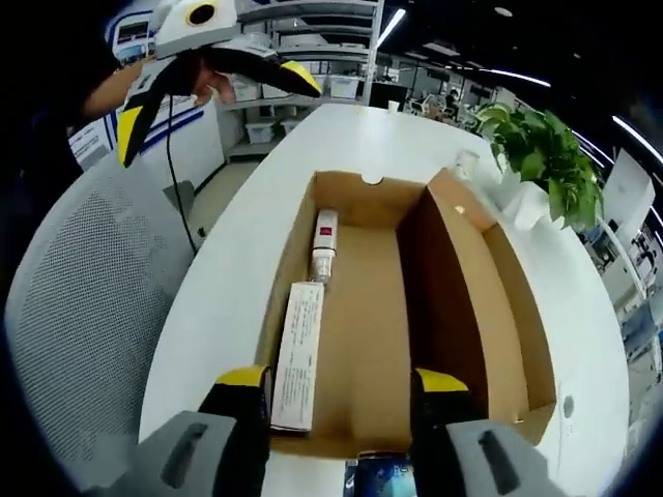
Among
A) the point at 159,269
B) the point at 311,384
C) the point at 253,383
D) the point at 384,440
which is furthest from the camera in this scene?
the point at 159,269

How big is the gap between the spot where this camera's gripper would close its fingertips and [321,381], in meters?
0.086

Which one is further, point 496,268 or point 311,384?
point 496,268

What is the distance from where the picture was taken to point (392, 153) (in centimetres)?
55.7

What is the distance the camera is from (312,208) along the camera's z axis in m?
0.271

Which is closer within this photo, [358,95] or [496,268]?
[496,268]

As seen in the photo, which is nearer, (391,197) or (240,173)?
(391,197)

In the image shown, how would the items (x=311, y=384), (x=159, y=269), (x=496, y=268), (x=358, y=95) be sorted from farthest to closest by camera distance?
(x=358, y=95) > (x=496, y=268) > (x=159, y=269) > (x=311, y=384)

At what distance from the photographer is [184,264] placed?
268mm

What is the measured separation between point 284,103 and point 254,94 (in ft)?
1.215

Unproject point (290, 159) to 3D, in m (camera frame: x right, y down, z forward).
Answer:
(-0.123, -0.263, 0.473)

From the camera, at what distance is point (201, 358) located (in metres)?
0.185

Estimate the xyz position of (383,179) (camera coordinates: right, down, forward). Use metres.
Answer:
(0.055, -0.116, 0.265)

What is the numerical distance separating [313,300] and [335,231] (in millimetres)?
130

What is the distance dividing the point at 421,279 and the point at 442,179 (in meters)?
0.143

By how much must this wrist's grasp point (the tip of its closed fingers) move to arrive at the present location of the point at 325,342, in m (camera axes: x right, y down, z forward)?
(-0.027, 0.020, 0.087)

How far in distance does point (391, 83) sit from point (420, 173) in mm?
2216

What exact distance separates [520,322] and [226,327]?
36.7cm

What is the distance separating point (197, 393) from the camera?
0.160 m

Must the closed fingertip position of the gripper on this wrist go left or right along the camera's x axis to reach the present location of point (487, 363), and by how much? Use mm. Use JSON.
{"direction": "right", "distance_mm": 94}

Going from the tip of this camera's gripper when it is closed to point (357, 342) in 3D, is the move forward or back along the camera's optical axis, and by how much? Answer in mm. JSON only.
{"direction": "forward", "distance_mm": 90}

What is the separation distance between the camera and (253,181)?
40.1 cm

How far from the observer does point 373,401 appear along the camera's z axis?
17.9cm

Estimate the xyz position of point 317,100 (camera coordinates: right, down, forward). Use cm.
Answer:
(-21.8, -153.0, 155.7)

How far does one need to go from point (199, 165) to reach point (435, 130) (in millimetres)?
1959

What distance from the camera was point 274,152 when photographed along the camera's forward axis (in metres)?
0.503

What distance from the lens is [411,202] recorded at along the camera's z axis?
0.288 m
